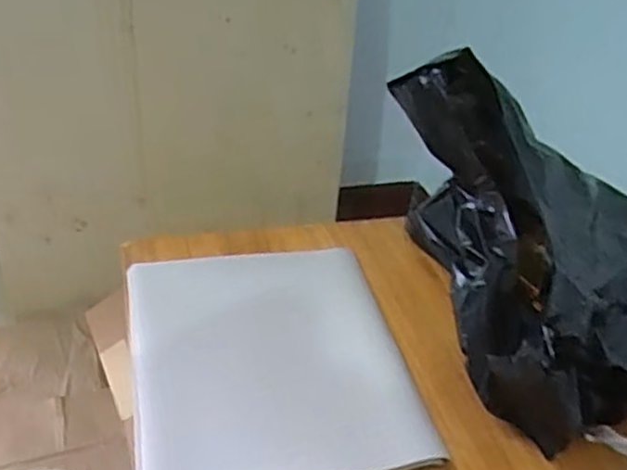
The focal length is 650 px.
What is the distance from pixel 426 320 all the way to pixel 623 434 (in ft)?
0.581

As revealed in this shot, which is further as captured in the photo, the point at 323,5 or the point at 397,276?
the point at 323,5

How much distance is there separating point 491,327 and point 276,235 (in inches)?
9.41

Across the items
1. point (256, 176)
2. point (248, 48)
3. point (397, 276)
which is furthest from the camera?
point (256, 176)

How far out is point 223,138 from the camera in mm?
1144

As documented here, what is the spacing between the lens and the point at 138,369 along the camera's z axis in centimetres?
51.8

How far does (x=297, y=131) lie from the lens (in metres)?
1.126

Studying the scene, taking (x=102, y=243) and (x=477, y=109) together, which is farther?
(x=102, y=243)

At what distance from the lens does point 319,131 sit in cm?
112.8

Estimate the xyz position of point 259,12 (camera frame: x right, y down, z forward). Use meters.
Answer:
(-0.082, -0.337, 0.994)

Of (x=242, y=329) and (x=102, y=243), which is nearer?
(x=242, y=329)

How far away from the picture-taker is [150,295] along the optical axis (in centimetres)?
56.9

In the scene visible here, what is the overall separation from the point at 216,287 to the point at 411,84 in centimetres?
24.9

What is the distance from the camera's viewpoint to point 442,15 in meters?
1.279

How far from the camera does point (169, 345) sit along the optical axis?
0.535 meters

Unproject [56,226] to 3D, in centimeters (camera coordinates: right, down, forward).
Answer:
(-43.0, -1.4, 108.2)

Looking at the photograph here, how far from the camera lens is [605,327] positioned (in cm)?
50.2

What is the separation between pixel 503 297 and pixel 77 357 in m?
0.800

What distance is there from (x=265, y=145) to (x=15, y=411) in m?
0.594

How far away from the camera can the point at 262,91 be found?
108.5cm

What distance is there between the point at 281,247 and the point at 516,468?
0.294m

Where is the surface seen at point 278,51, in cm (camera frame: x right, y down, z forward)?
(-5.6, -29.3, 104.9)

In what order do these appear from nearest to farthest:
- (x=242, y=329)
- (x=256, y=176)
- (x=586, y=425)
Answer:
(x=586, y=425)
(x=242, y=329)
(x=256, y=176)
